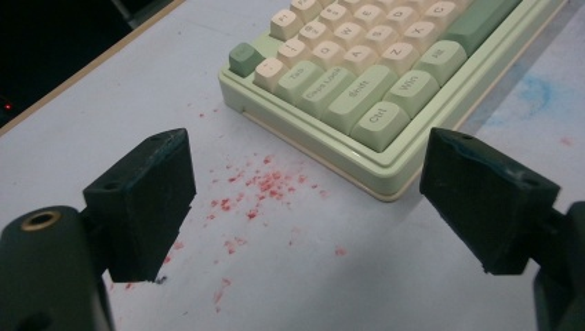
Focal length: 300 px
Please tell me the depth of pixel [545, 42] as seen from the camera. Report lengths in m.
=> About 0.162m
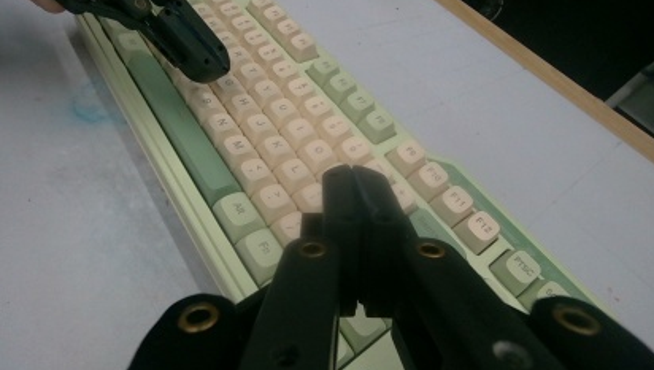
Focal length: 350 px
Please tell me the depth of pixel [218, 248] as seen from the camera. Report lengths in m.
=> About 0.158m
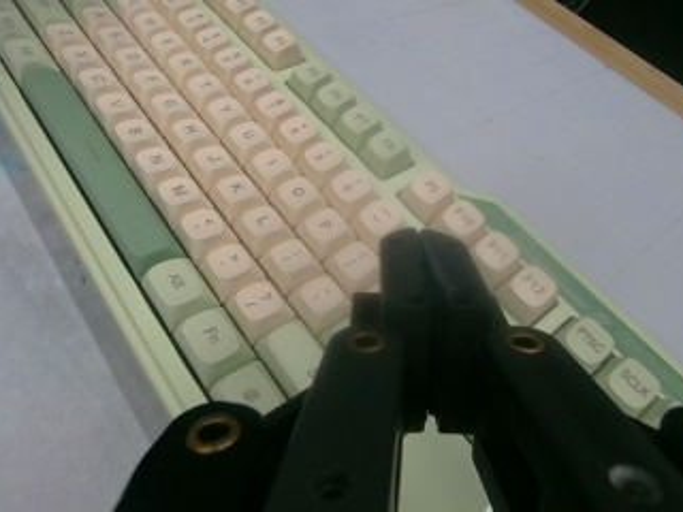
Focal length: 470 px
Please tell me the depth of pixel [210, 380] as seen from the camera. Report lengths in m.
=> About 0.144m
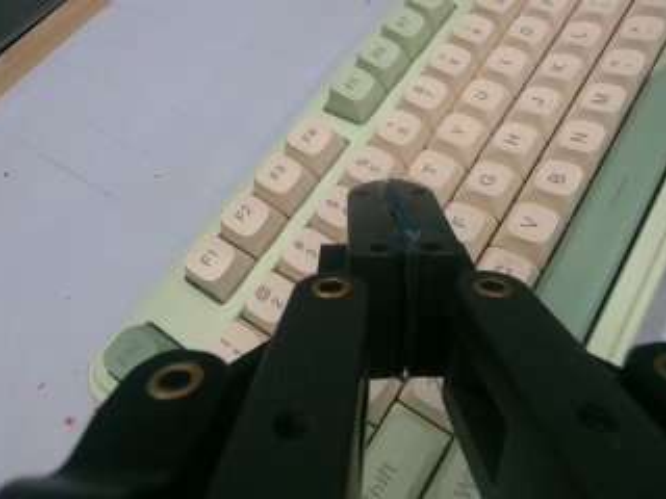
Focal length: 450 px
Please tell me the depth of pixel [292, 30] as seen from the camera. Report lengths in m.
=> About 0.268m
